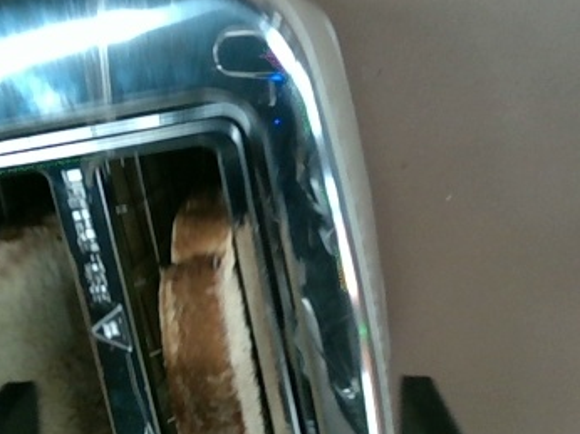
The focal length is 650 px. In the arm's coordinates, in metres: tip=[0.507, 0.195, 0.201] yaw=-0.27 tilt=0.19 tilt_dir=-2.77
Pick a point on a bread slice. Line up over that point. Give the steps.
Bread slice: pixel (215, 396)
Where the gripper would land: (222, 396)
Offset right in the image: about -0.001 m
Offset up in the image: about 0.001 m
Image right, in the arm's axes = (cos(yaw), sin(yaw)) = (cos(-0.27), sin(-0.27)) = (0.964, -0.267)
Image up, in the arm's axes = (-sin(yaw), cos(yaw)) = (0.267, 0.964)
Move = offset right * image right + offset up * image up = -0.001 * (0.964, -0.267) + 0.001 * (0.267, 0.964) = (-0.001, 0.001) m
New position = tip + move = (0.507, 0.195) + (-0.001, 0.001) = (0.506, 0.196) m
Length of the move = sqrt((-0.001)^2 + 0.001^2) = 0.001 m
Lined up before moving (within 0.02 m)? 0.001 < 0.02, so yes
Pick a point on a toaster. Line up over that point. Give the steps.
Toaster: pixel (74, 98)
Where the gripper would land: (222, 396)
Offset right in the image: about -0.046 m
Offset up in the image: about 0.072 m
Image right, in the arm's axes = (cos(yaw), sin(yaw)) = (cos(-0.27), sin(-0.27)) = (0.964, -0.267)
Image up, in the arm's axes = (-sin(yaw), cos(yaw)) = (0.267, 0.964)
Move = offset right * image right + offset up * image up = -0.046 * (0.964, -0.267) + 0.072 * (0.267, 0.964) = (-0.025, 0.082) m
New position = tip + move = (0.507, 0.195) + (-0.025, 0.082) = (0.482, 0.277) m
Length of the move = sqrt((-0.025)^2 + 0.082^2) = 0.086 m
Lined up before moving (within 0.02 m)? 0.086 >= 0.02, so no
